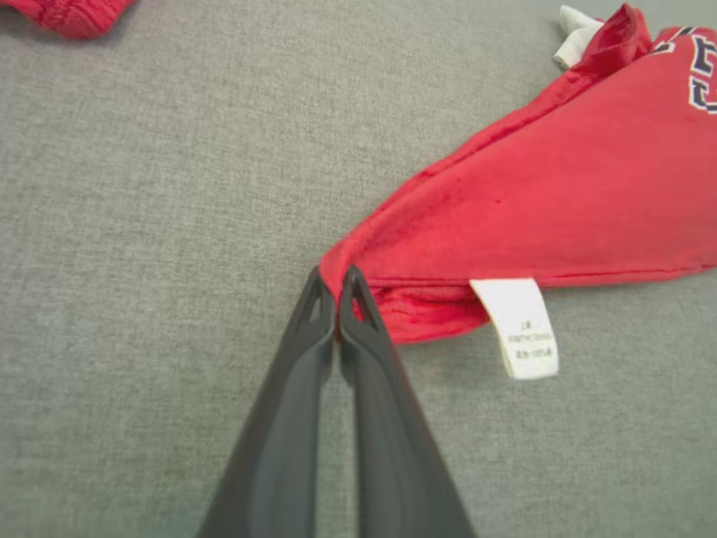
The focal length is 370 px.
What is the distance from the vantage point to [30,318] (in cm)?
9.2

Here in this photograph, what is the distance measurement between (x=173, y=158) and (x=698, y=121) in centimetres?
26.3

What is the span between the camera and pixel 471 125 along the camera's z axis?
7.62 inches

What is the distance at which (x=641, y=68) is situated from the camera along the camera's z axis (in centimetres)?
20.1

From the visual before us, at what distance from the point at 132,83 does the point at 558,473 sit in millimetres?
221

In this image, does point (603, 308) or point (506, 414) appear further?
point (603, 308)

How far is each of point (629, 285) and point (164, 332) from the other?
209 millimetres

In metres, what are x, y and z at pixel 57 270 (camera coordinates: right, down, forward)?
(-0.089, 0.000, 0.098)

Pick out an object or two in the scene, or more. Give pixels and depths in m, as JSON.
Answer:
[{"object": "red cloth", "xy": [593, 194], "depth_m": 0.161}, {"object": "label", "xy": [522, 329], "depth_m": 0.116}]

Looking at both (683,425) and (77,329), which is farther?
(683,425)

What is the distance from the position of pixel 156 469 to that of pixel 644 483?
187mm

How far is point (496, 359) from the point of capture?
0.147m

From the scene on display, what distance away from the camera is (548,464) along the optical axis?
14.2cm

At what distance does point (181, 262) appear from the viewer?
11.3cm

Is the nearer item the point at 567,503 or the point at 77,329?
the point at 77,329

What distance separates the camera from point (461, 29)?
242mm

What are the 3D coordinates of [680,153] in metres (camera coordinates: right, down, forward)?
(0.160, -0.057, 0.187)

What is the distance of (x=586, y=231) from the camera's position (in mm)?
156
